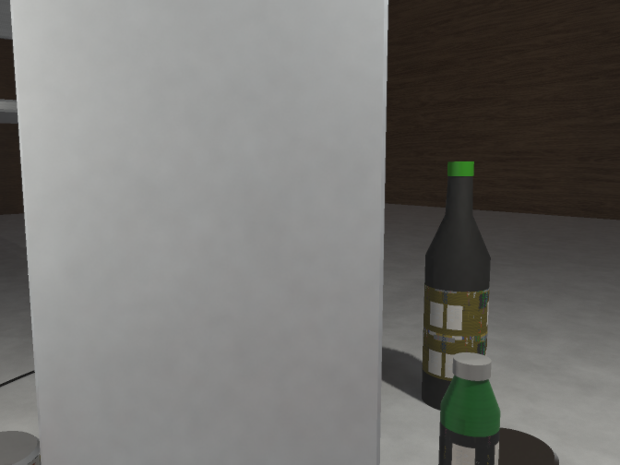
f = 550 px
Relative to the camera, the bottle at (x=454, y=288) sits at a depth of 654 mm.
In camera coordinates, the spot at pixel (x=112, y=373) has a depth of 427 mm.
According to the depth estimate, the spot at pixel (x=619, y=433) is 633 mm from the camera.
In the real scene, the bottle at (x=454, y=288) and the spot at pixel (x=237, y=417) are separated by 325 mm, point to point.
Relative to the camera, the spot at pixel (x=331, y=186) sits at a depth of 416 mm.
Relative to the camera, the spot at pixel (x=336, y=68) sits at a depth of 405 mm.
